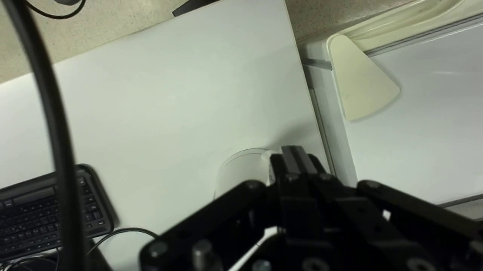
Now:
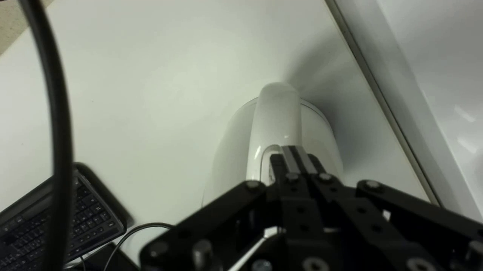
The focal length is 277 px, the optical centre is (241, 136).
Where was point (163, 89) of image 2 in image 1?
[181, 125]
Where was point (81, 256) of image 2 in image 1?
[58, 247]
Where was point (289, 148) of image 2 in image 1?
on the gripper
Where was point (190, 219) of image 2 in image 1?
on the gripper
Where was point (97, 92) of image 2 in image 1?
[126, 114]
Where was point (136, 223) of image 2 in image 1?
[121, 225]
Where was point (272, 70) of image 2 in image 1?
[265, 133]
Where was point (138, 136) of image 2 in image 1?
[148, 155]
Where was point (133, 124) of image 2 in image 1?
[147, 144]
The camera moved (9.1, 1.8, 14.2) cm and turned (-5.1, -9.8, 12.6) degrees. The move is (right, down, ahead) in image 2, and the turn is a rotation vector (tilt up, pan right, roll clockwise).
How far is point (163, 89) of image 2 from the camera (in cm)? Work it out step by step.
Match in image 1: (181, 125)
Lens distortion: small
Without the rotation = (181, 125) rotated by (5.1, 9.8, -12.6) degrees = (225, 109)
Parallax in x = 225 - 163 = 62 px
Pixels from centre = 225 - 241 = -16 px
Depth = (focal length * move right - pixels from centre * move ahead) / parallax = (277 * 9.1 - (-16) * 14.2) / 62 = (2520.7 - (-227.2)) / 62 = 2747.9 / 62 = 44.3 cm
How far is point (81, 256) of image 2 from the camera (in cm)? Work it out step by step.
Match in image 1: (58, 247)
Lens distortion: small
Without the rotation = (58, 247) rotated by (5.1, 9.8, -12.6) degrees = (146, 240)
Parallax in x = 146 - 81 = 65 px
Pixels from centre = 146 - 241 = -95 px
Depth = (focal length * move right - pixels from centre * move ahead) / parallax = (277 * 9.1 - (-95) * 14.2) / 65 = (2520.7 - (-1349)) / 65 = 3869.7 / 65 = 59.5 cm
